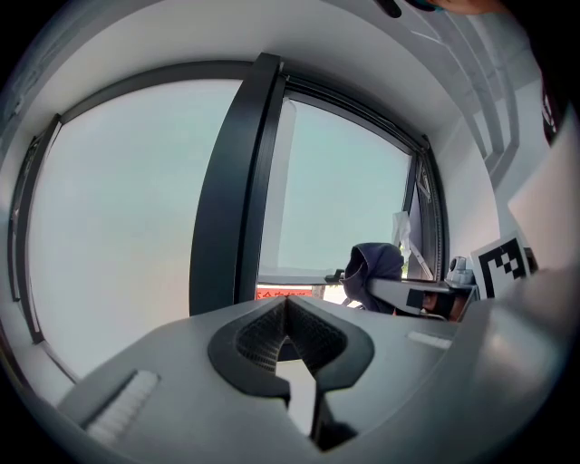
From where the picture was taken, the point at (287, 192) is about 515 millimetres away.
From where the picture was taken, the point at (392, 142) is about 545 millimetres away.
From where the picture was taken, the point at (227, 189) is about 216 millimetres away.
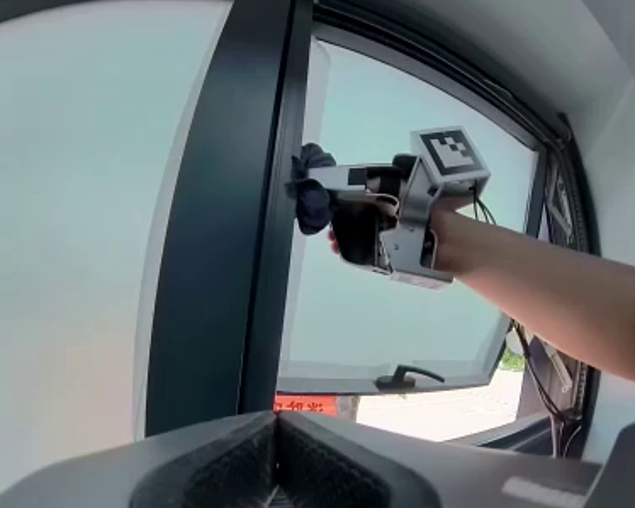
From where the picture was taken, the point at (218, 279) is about 195 millimetres away.
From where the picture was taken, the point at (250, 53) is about 249 millimetres away.
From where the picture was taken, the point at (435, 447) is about 66 millimetres away.
